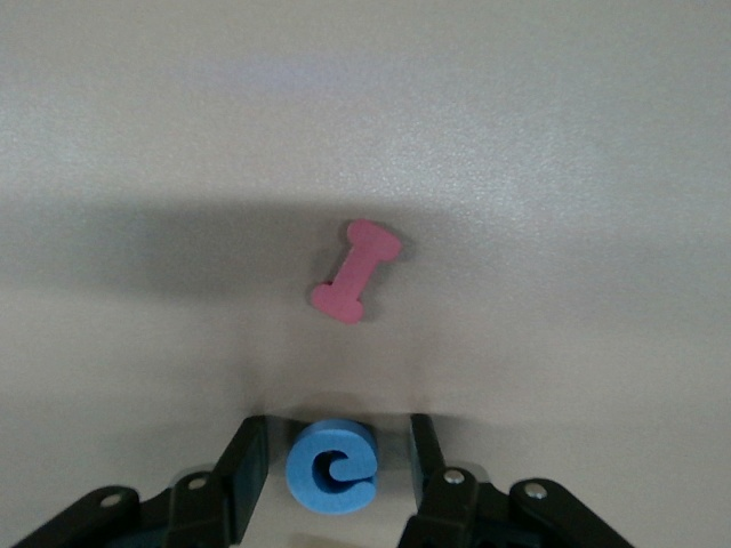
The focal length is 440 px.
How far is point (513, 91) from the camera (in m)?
0.136
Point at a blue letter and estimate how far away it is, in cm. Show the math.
Pixel: (334, 467)
Edge pixels: (331, 418), (331, 514)
Size in pixels = 514 − 418 = 96 px
Real size ≈ 3.3 cm
Depth = focal length × real size / size in pixels = 440 × 3.3 / 96 = 15.1 cm
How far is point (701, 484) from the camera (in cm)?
15.6
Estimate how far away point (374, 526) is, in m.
0.157
